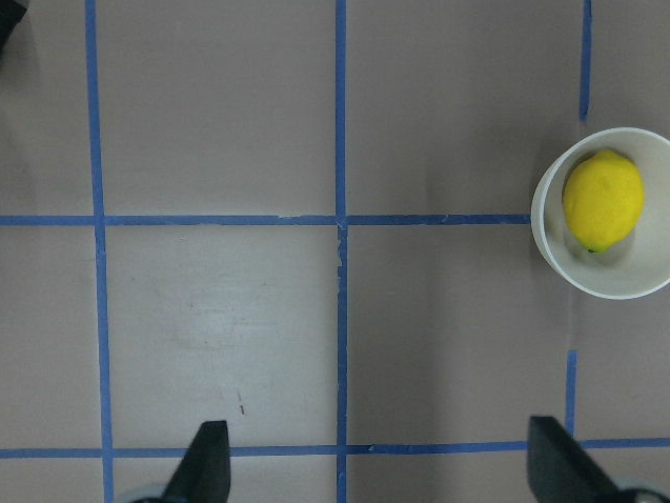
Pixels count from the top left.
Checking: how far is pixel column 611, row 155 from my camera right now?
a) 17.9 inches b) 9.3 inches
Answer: a) 17.9 inches
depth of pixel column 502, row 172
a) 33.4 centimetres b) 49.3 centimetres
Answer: b) 49.3 centimetres
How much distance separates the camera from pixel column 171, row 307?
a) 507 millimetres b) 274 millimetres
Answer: a) 507 millimetres
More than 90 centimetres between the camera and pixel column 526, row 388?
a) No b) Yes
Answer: a) No
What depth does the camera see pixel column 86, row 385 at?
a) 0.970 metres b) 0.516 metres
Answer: b) 0.516 metres
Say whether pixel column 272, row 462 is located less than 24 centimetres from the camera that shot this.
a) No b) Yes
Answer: a) No
